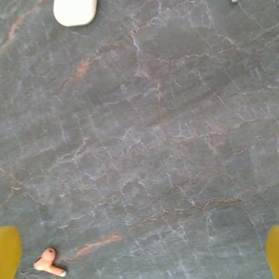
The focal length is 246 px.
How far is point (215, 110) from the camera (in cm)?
20.3
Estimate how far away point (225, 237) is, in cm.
19.4
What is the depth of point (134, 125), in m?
0.227
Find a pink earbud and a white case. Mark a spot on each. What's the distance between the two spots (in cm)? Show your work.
Pink earbud: at (49, 263), depth: about 24.3 cm
White case: at (75, 9), depth: about 23.7 cm
Difference across the image: about 25.2 cm
Depth difference = 24.3 - 23.7 = 0.6 cm
Distance = sqrt(difference across the image^2 + depth difference^2) = sqrt(25.2^2 + 0.6^2) = 25.2 cm
